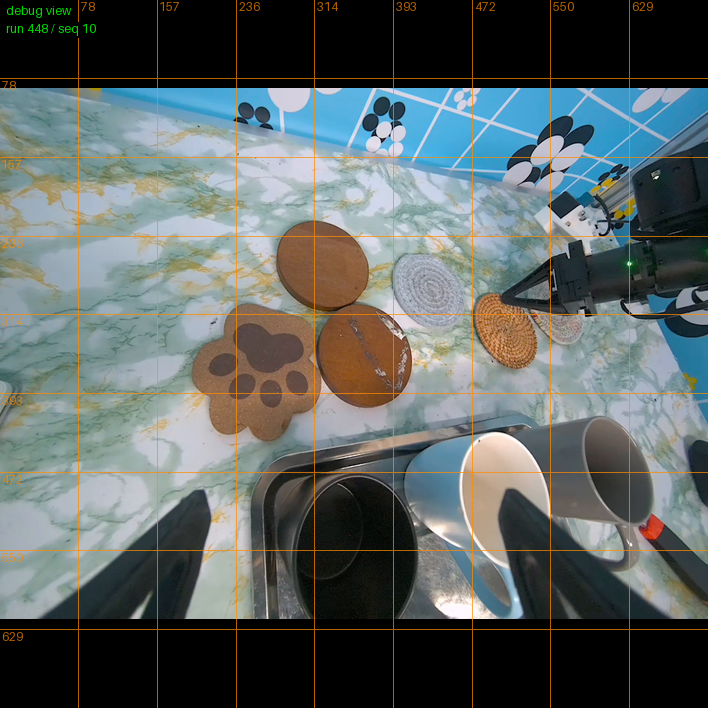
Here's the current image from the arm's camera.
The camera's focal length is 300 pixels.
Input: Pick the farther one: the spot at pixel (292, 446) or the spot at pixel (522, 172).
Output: The spot at pixel (522, 172)
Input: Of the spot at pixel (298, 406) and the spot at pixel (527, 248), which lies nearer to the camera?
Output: The spot at pixel (298, 406)
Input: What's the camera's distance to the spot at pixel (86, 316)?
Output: About 255 millimeters
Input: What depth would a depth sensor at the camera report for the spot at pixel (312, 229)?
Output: About 351 millimeters
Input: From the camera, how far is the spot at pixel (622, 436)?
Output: About 275 millimeters
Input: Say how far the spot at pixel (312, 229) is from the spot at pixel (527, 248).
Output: About 382 millimeters
